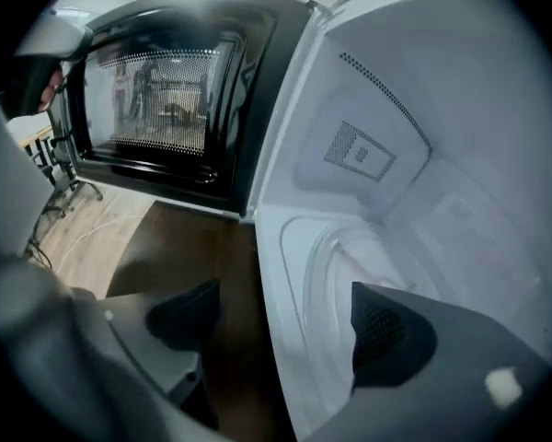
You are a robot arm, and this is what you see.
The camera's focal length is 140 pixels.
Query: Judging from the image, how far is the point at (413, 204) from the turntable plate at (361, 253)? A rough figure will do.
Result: approximately 16 centimeters
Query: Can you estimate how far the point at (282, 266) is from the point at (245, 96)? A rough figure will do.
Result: approximately 16 centimeters
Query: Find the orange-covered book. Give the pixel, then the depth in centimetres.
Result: I can't answer that: there isn't an orange-covered book in the photo.
